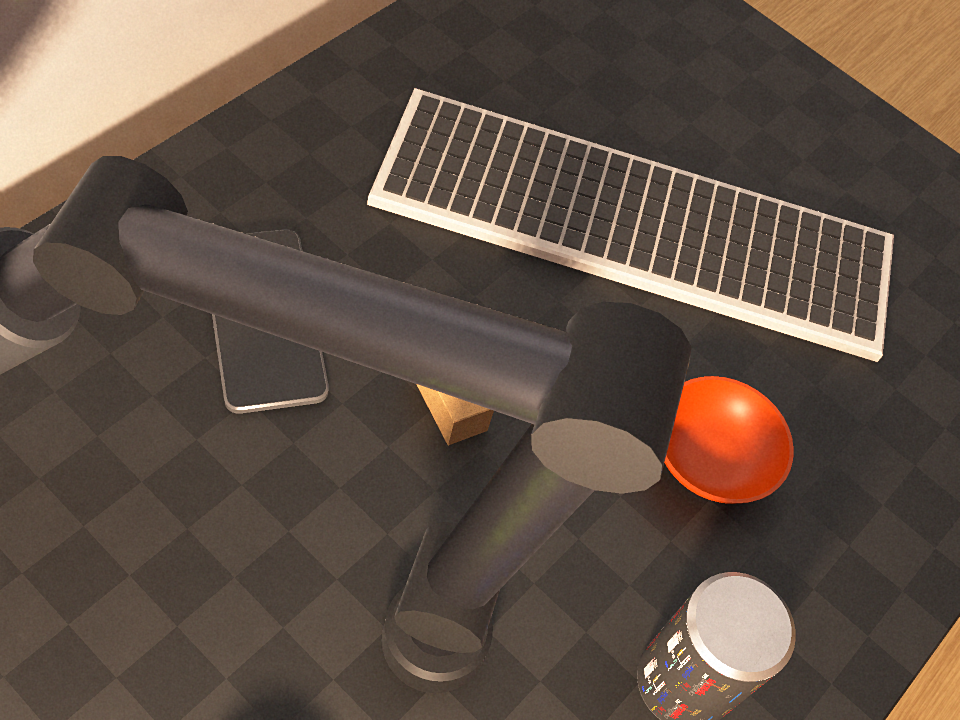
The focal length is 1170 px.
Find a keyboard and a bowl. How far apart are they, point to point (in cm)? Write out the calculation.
Keyboard: at (639, 223), depth ≈ 97.1 cm
Bowl: at (728, 441), depth ≈ 88.5 cm
Gap across the image ≈ 18.4 cm
Depth gap = 97.1 - 88.5 = 8.6 cm
Distance = √(gap across the image² + depth gap²) = √(18.4² + 8.6²) = 20.3 cm
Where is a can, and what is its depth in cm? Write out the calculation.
Location: (716, 649)
Opposite edges: (675, 613), (753, 691)
Apparent size = √((753 - 675)² + (691 - 613)²) = 110 px
True size ≈ 6.2 cm
Distance from the camera = focal length · true size / apparent size = 1170 · 6.2 / 110 = 65.9 cm
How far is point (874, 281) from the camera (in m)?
0.971
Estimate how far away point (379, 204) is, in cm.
95.1
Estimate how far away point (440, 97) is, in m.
1.012
